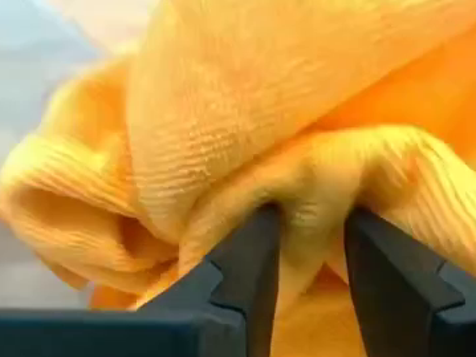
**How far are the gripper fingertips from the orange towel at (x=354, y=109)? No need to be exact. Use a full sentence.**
From the end effector fingertips to the orange towel at (x=354, y=109) it is 3 centimetres.

